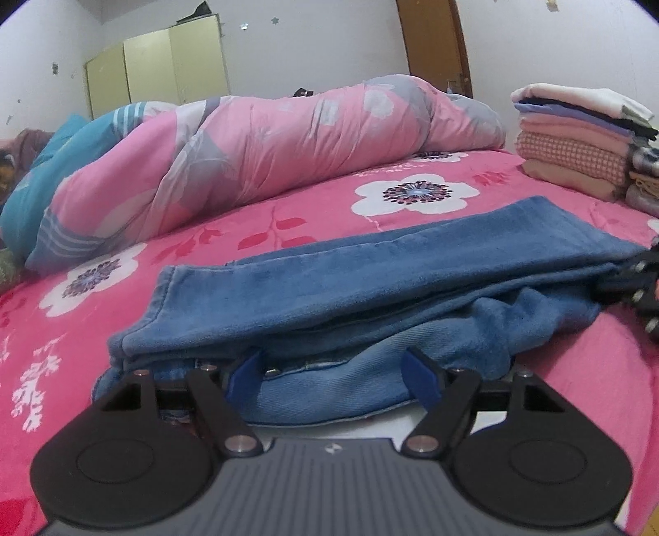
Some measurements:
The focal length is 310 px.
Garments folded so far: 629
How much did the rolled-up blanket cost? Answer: Can't tell from the photo.
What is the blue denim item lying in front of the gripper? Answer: It is a folded pair of jeans.
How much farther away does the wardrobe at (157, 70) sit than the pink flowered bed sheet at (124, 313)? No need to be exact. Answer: The wardrobe at (157, 70) is farther by 119 centimetres.
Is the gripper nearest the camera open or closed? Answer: It is open.
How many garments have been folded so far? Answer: So far, 629 garments have been folded.
